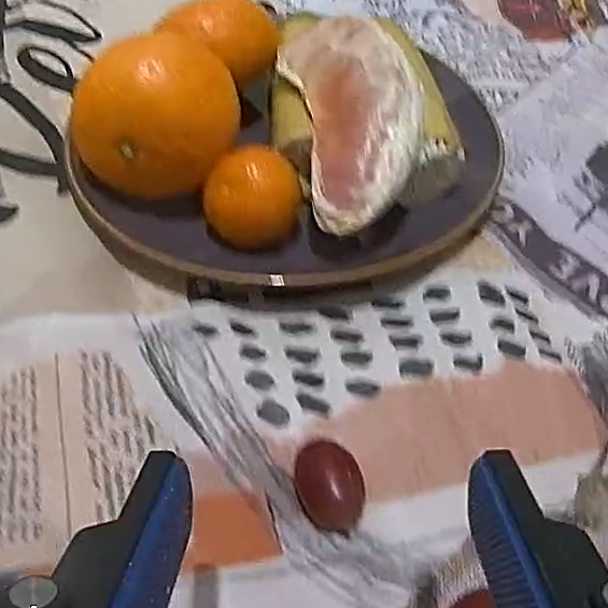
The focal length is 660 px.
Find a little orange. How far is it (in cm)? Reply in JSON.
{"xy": [232, 24], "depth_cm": 27.0}
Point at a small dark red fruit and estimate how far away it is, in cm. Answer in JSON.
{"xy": [328, 476], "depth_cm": 18.7}
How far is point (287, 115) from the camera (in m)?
0.26
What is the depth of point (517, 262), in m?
0.27
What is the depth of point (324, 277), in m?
0.23
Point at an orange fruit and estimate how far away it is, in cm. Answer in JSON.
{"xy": [155, 111], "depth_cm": 22.5}
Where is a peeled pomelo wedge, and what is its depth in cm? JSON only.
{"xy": [358, 82], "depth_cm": 24.5}
